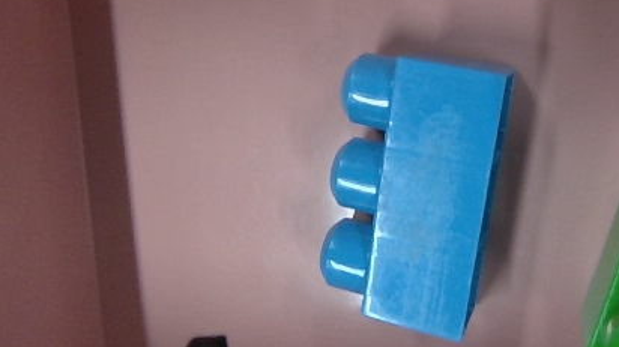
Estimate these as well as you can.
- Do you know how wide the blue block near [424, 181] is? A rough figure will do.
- ~0.06 m.
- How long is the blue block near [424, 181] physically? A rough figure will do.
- ~0.09 m.
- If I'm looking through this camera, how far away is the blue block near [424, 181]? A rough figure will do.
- ~0.24 m.
